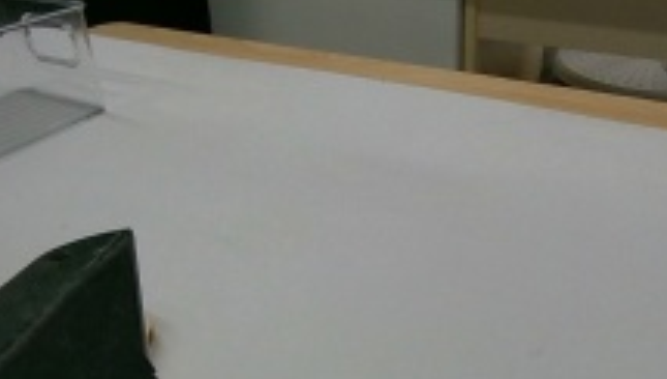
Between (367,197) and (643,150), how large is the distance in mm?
163

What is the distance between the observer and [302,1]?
5.763ft

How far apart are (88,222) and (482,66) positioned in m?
1.43

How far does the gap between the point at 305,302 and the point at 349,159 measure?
5.13 inches

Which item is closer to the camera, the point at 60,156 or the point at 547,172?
the point at 547,172

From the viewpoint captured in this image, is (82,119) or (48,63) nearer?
(48,63)

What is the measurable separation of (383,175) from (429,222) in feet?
0.18

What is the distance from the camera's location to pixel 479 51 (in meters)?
1.61

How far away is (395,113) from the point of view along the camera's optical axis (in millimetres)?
442

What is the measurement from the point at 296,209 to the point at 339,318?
8.9cm

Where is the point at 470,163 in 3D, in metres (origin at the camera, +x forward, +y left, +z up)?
(0.375, -0.077, 0.015)

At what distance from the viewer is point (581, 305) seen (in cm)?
26.3

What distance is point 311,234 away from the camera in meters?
0.32

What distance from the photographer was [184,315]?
0.907 ft

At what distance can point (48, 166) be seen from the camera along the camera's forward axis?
1.338 ft

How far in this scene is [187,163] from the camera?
0.40m

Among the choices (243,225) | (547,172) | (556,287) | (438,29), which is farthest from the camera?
(438,29)

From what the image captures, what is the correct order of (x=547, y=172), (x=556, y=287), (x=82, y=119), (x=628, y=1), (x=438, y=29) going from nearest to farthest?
1. (x=556, y=287)
2. (x=547, y=172)
3. (x=82, y=119)
4. (x=628, y=1)
5. (x=438, y=29)

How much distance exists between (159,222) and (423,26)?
1.36m

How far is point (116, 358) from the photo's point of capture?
8.8 centimetres

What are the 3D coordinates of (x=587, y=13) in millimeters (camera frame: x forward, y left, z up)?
(1426, -546, 375)

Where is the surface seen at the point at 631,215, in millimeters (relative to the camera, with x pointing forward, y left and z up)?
(317, -144, -13)

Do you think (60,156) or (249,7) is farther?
(249,7)
